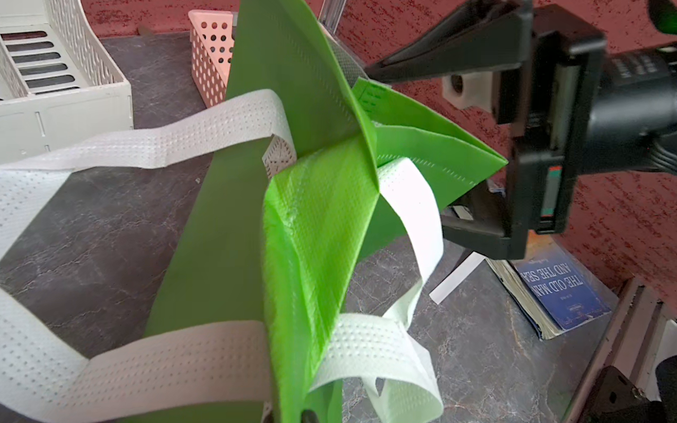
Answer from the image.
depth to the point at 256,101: 14.0 centimeters
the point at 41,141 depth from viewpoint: 29.5 centimeters
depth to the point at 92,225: 31.7 centimeters
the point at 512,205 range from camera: 20.7 centimeters
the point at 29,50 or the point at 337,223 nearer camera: The point at 337,223
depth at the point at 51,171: 12.6 centimeters
